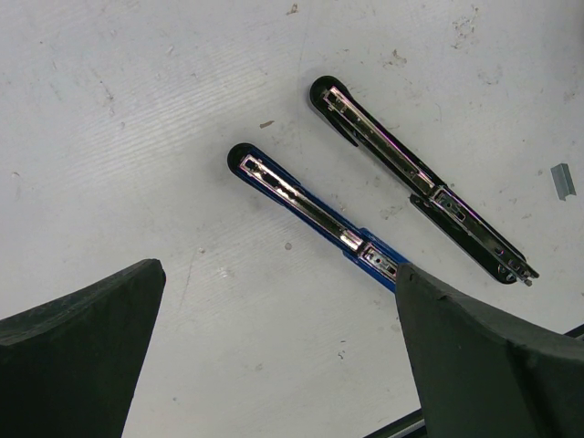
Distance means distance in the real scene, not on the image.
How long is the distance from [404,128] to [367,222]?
0.091 meters

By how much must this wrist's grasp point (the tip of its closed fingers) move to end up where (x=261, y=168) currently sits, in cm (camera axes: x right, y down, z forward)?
(-1.9, -5.9, 16.7)

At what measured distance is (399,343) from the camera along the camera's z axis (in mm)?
408

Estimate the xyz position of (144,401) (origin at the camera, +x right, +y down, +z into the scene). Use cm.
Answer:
(-14.2, 17.7, 37.6)

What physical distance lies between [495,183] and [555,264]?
0.121 m

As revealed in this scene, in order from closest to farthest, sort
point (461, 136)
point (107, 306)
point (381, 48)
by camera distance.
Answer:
point (107, 306) → point (381, 48) → point (461, 136)

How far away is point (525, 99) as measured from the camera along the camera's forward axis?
0.368 meters

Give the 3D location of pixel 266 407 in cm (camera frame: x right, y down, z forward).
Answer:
(-2.6, 19.3, 40.1)

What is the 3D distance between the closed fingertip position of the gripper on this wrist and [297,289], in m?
0.231

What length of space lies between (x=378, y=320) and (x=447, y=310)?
31.3 centimetres

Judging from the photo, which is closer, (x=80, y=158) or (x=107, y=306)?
(x=107, y=306)

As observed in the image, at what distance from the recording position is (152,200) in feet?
1.095

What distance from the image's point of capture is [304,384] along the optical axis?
1.317 feet

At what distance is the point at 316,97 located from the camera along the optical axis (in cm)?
31.1

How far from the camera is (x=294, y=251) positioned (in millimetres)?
365

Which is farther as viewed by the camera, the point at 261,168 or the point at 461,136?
the point at 461,136

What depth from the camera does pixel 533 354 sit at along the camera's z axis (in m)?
0.065

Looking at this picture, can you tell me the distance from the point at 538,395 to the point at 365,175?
1.004ft

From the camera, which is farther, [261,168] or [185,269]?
[185,269]

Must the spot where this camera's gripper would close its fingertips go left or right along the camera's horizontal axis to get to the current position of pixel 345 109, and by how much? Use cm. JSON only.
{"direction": "right", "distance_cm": 4.8}

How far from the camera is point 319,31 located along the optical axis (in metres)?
0.324

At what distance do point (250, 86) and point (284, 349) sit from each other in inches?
9.76

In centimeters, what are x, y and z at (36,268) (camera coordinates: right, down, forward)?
(-21.6, 4.2, 33.1)

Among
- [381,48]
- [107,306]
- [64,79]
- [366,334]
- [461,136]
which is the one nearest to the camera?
[107,306]

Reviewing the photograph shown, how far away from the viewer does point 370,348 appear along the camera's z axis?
1.325 ft

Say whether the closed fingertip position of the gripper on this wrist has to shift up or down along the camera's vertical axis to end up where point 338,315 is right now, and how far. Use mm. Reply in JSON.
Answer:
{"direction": "down", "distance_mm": 76}

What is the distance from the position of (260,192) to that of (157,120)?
0.336 feet
